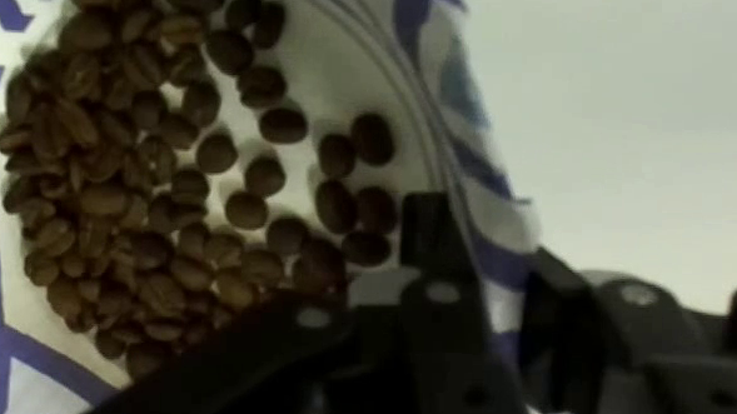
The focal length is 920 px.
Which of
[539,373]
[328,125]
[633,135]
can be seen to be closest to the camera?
[539,373]

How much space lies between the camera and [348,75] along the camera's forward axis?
0.187 metres

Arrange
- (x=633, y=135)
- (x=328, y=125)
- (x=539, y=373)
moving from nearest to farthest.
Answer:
1. (x=539, y=373)
2. (x=328, y=125)
3. (x=633, y=135)

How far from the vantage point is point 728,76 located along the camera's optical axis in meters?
0.212

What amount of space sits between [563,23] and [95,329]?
0.133 metres

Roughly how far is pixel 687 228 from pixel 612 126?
1.17 inches

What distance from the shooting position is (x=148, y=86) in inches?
7.84

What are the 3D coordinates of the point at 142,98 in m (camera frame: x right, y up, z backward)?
(-0.051, 0.024, -0.200)

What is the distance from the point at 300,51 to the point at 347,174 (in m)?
0.027

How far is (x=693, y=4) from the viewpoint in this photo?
0.209 m

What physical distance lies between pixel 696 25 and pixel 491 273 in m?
0.099

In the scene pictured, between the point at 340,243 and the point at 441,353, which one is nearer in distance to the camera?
the point at 441,353

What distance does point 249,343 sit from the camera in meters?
0.115

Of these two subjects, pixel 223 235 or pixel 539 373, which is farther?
pixel 223 235

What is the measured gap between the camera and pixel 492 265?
14.5cm

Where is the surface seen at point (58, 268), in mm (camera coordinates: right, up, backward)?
(-74, -15, -215)

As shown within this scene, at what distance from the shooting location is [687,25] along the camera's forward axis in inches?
8.30

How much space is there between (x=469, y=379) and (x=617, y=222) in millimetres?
137

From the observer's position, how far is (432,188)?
0.184m

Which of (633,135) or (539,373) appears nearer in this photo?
(539,373)

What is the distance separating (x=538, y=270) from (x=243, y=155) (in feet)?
0.275

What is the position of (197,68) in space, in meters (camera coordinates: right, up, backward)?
(-0.038, 0.030, -0.197)

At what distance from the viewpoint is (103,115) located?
0.202m
